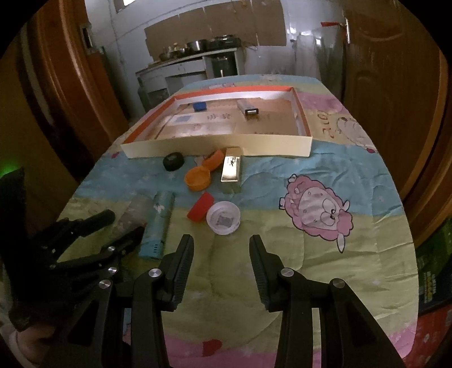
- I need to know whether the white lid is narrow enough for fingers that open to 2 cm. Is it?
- No
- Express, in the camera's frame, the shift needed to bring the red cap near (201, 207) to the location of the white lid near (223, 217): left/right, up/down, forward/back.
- Right: 2.0 cm; down: 1.0 cm; forward: 0.5 cm
